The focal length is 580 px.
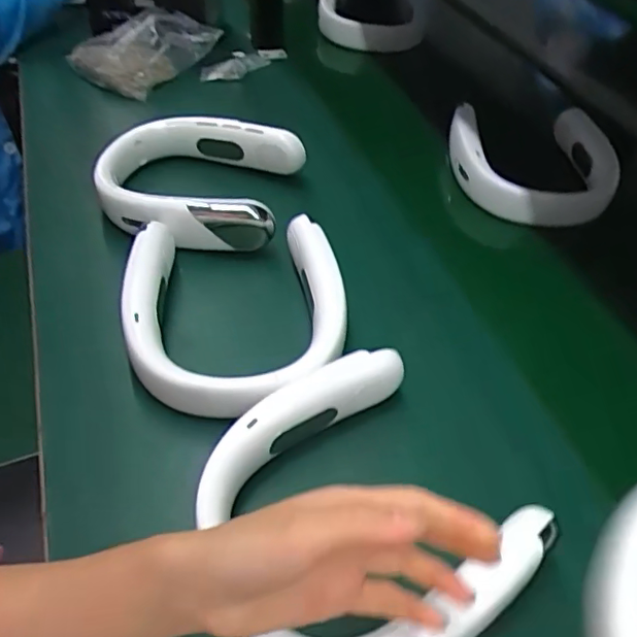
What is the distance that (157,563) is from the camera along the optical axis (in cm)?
27.9

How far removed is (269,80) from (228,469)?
61.0cm

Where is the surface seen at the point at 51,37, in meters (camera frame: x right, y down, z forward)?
(-0.427, -0.449, 0.934)

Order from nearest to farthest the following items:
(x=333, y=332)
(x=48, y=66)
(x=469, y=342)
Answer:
(x=333, y=332) < (x=469, y=342) < (x=48, y=66)

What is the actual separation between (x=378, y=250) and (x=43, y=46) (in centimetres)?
69.9

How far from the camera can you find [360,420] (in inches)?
18.37

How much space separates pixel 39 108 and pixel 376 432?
0.613 m

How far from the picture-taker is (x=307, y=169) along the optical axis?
70.5 centimetres

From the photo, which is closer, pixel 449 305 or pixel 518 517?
pixel 518 517

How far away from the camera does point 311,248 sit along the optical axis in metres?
0.534

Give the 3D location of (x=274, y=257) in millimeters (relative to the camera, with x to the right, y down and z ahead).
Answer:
(-44, -61, 582)

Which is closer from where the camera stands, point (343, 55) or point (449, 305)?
point (449, 305)

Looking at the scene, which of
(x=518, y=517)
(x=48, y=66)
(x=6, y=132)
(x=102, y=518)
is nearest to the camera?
(x=518, y=517)

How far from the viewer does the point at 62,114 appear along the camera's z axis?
0.739m

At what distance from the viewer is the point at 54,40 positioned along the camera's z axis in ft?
3.076

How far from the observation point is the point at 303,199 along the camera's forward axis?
2.209 ft

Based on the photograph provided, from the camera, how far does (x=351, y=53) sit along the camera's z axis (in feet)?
3.127

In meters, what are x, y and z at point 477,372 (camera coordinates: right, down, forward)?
(0.143, 0.048, 0.523)

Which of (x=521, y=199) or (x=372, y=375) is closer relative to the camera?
(x=372, y=375)

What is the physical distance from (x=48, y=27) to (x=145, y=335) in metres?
0.717

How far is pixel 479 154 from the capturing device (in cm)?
66.1

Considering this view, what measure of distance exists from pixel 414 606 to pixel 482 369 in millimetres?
273

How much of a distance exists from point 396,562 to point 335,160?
1.747 ft
